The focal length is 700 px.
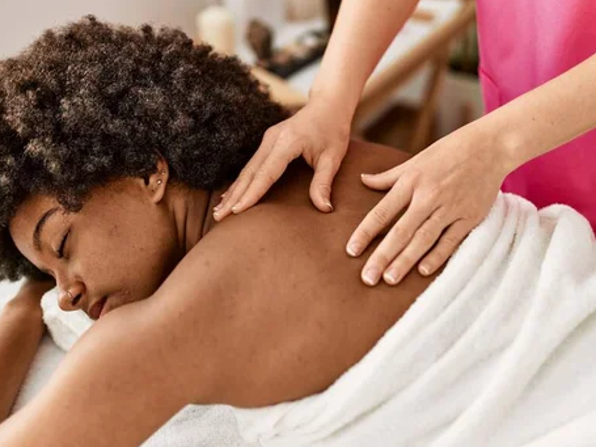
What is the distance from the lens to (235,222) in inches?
35.8

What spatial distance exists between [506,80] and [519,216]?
1.23 feet

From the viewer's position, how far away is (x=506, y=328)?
83 cm

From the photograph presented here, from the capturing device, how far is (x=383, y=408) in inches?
32.7

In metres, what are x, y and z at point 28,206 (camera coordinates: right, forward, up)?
(-0.36, 0.97, 0.02)

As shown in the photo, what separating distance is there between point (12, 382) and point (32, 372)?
6cm

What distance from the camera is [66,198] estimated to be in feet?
3.02

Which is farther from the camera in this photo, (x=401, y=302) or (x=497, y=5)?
(x=497, y=5)

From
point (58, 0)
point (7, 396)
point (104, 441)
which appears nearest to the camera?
point (104, 441)

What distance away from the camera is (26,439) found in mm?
798

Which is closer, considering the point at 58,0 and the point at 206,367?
the point at 206,367

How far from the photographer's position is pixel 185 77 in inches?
38.7

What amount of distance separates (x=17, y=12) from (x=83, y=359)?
119cm

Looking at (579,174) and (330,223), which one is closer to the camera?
(330,223)

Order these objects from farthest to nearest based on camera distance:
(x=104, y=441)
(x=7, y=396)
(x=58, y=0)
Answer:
1. (x=58, y=0)
2. (x=7, y=396)
3. (x=104, y=441)

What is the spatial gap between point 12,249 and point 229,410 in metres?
0.42

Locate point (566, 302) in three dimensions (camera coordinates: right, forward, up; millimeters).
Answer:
(323, 828, -95)

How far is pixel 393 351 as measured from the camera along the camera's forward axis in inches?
31.8

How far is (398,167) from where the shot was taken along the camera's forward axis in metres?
0.94

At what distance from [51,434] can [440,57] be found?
2166 millimetres

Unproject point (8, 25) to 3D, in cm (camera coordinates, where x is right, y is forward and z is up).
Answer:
(-69, 170, 47)

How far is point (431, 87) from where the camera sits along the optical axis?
2.75 m

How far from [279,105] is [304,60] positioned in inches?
37.2
